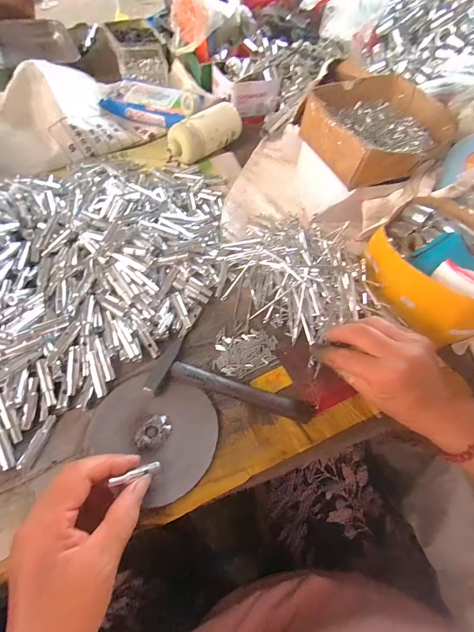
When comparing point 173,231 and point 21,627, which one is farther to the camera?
point 173,231

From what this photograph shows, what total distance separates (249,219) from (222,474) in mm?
384

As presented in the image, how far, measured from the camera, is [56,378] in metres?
0.33

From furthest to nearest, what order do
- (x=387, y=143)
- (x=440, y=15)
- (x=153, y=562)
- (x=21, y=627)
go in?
(x=440, y=15), (x=387, y=143), (x=153, y=562), (x=21, y=627)

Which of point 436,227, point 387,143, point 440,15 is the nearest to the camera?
point 436,227

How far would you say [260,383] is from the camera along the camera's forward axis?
0.35m

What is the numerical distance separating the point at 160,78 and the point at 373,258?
0.69 metres

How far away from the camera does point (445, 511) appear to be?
59.6 centimetres

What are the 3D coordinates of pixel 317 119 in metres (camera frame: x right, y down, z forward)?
(0.112, -0.274, 0.428)

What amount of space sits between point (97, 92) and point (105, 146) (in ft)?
0.47

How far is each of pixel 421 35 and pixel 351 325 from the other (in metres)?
0.70

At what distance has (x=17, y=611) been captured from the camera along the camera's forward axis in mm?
193

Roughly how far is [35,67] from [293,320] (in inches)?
23.67

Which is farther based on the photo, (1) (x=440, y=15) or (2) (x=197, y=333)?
(1) (x=440, y=15)

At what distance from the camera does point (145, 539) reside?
1.206ft

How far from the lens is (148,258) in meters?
0.38

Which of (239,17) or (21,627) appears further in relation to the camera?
(239,17)

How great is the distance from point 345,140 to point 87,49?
845mm

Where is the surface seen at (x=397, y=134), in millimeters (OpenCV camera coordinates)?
(244, -276, 468)

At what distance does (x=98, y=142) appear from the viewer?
55.1cm

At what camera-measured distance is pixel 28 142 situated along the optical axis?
0.50m

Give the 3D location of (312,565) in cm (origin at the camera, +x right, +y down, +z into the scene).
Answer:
(9.7, 32.1, 39.7)

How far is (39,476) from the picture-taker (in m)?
0.29
